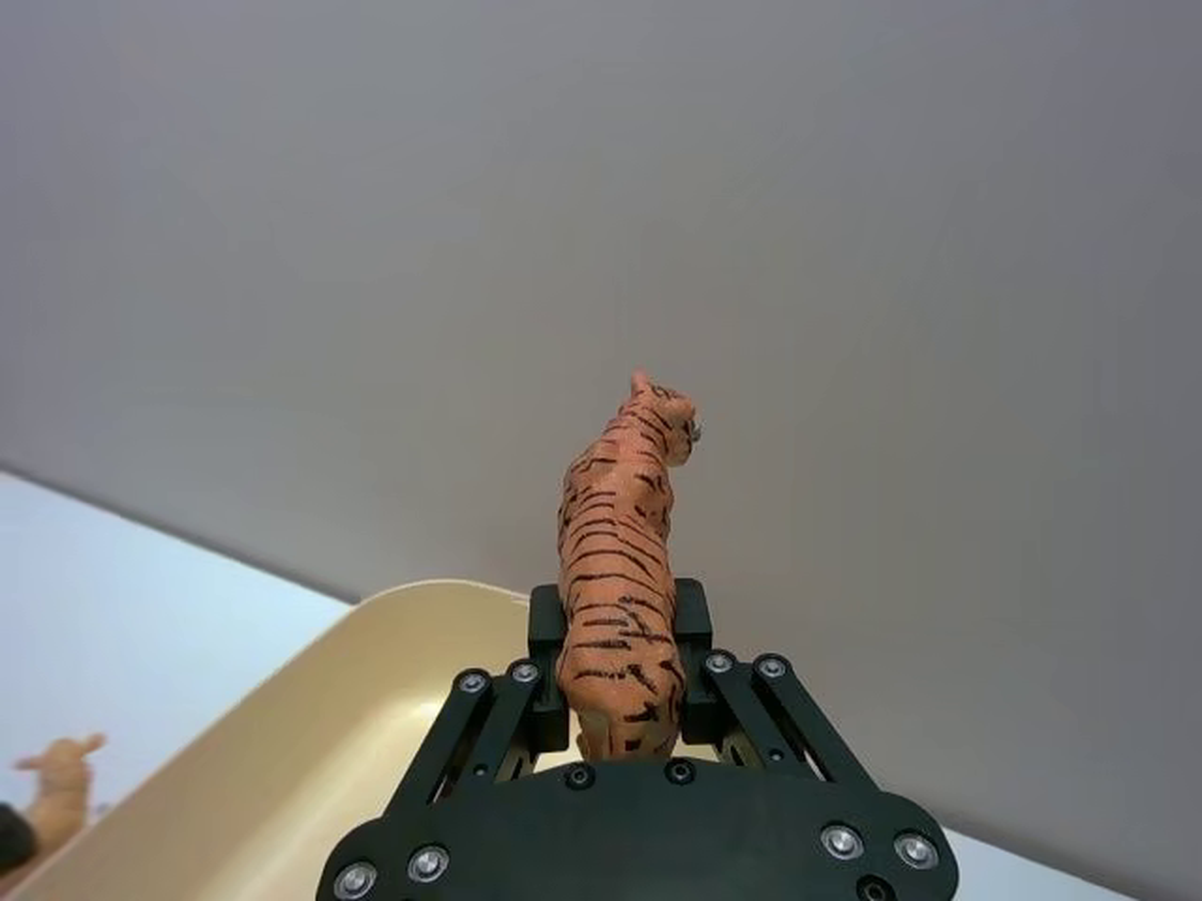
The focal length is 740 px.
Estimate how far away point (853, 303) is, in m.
0.27
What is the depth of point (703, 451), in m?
0.33
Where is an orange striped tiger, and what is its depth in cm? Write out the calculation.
Pixel: (620, 674)
Edge pixels: (561, 561), (668, 568)
Size in pixels = sqrt((668 - 561)^2 + (568 - 561)^2) = 107 px
True size: about 2.2 cm
Depth = focal length * true size / size in pixels = 740 * 2.2 / 107 = 15.2 cm
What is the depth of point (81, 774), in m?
0.32
